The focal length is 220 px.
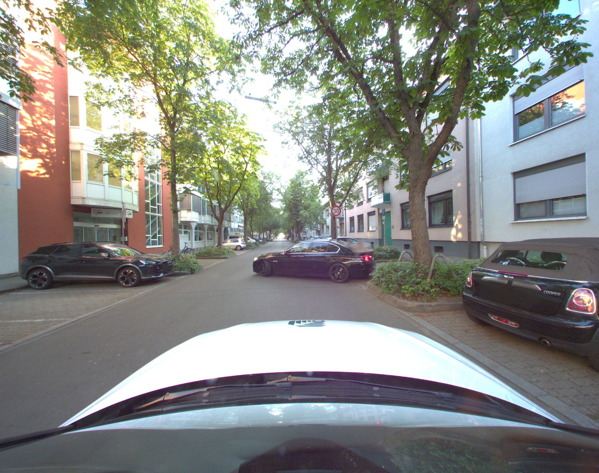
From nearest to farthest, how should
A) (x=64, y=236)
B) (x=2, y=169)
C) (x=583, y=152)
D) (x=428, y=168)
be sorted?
(x=428, y=168), (x=583, y=152), (x=2, y=169), (x=64, y=236)

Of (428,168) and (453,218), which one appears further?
(453,218)

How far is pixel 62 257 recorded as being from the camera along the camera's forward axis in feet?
24.6

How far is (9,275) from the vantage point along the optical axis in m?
8.86

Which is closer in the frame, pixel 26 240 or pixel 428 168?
pixel 428 168

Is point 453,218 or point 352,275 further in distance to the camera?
point 453,218

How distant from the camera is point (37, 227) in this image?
400 inches

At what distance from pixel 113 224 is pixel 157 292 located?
1341 cm

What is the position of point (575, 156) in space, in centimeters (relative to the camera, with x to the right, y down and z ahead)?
(837, -238, 691)

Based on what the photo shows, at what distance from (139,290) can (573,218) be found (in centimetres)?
1375

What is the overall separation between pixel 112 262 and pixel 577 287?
10.7 m

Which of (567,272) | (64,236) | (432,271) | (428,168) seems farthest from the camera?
(64,236)

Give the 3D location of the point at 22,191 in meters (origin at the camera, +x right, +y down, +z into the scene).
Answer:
(-12.03, -1.87, 9.60)

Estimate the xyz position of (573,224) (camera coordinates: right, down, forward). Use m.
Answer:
(8.35, -0.33, 6.93)

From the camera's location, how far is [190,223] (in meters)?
26.6

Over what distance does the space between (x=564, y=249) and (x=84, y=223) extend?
62.8 feet

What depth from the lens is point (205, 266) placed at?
12.9m

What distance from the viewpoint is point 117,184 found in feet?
52.7

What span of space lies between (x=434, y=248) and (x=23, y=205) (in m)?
20.4

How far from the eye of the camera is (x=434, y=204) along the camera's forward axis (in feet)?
46.0

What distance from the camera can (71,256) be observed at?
7498 mm

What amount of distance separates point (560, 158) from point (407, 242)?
961 centimetres

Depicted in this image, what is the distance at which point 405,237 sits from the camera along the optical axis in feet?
53.4
